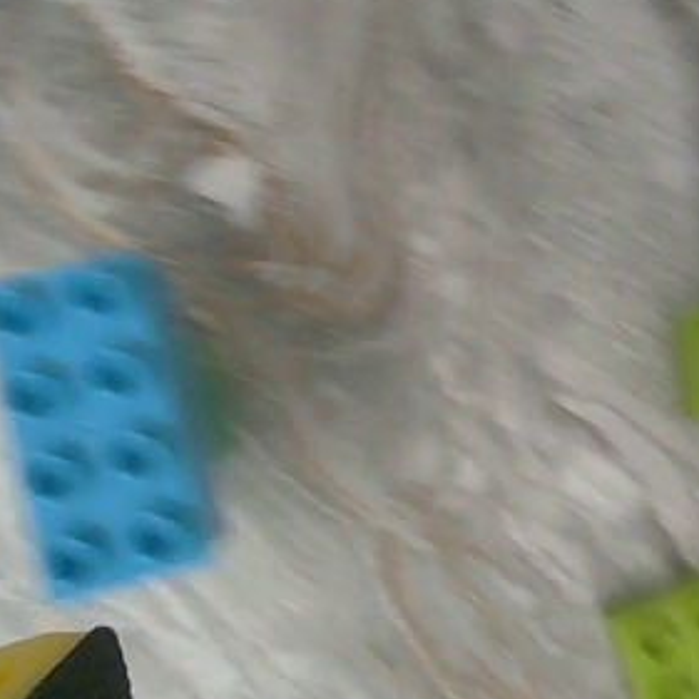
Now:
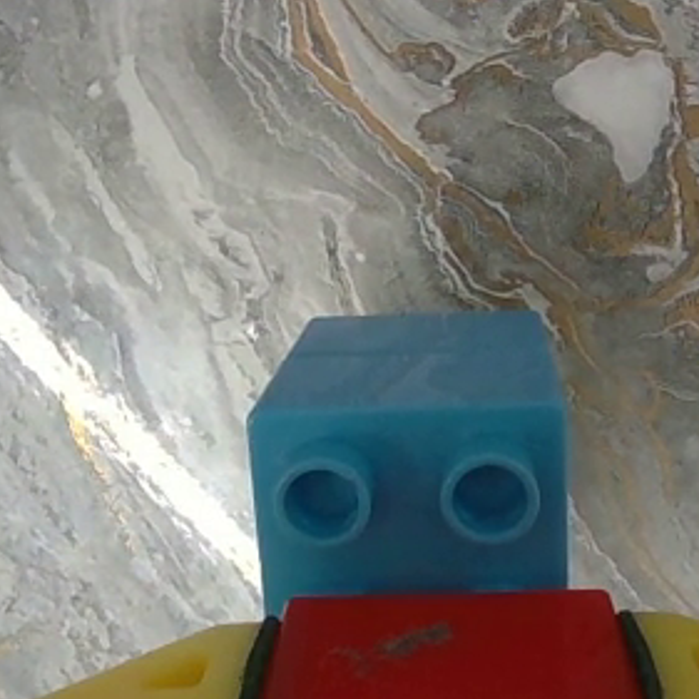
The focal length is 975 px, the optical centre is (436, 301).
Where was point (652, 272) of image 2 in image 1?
[271, 280]
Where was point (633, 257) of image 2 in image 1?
[257, 273]
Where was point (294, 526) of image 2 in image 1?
moved
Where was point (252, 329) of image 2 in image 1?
hidden
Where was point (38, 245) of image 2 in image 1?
out of view
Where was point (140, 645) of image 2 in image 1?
out of view
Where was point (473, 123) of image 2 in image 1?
[141, 213]
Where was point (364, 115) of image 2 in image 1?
[72, 222]
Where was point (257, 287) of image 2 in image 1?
hidden
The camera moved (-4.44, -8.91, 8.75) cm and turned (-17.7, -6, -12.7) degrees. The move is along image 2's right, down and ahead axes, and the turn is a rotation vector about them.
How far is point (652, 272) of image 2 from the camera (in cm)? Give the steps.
Match in image 1: (271, 280)
Lens distortion: small
Corrected for the turn = (271, 280) rotated by (17.7, 6, 12.7) degrees = (411, -56)
Parallax in y = -56 − 272 = -328 px
Pixels from centre = -56 − 301 = -357 px
Depth = (focal length × move down − pixels from centre × move ahead) ÷ parallax = (975 × (-8.91) − (-357) × 8.75) ÷ (-328) = (-8687.25 − (-3123.75)) ÷ (-328) = -5563.5 ÷ (-328) = 17.0 cm
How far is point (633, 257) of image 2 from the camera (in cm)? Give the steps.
Match in image 1: (257, 273)
Lens distortion: small
Corrected for the turn = (257, 273) rotated by (17.7, 6, 12.7) degrees = (398, -67)
Parallax in y = -67 − 257 = -324 px
Pixels from centre = -67 − 301 = -368 px
Depth = (focal length × move down − pixels from centre × move ahead) ÷ parallax = (975 × (-8.91) − (-368) × 8.75) ÷ (-324) = (-8687.25 − (-3220)) ÷ (-324) = -5467.25 ÷ (-324) = 16.9 cm
